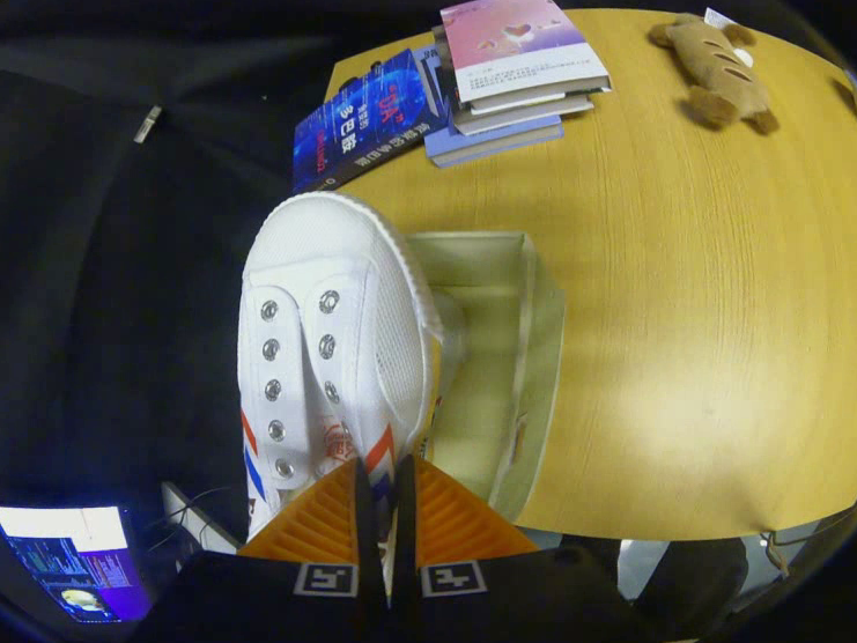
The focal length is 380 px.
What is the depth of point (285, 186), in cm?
98.8
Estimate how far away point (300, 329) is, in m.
0.131
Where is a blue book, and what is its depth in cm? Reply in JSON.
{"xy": [382, 111], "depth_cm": 43.4}
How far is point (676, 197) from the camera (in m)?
0.283
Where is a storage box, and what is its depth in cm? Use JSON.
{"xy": [489, 433], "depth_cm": 36.6}
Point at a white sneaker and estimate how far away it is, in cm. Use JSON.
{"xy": [340, 323], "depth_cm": 12.7}
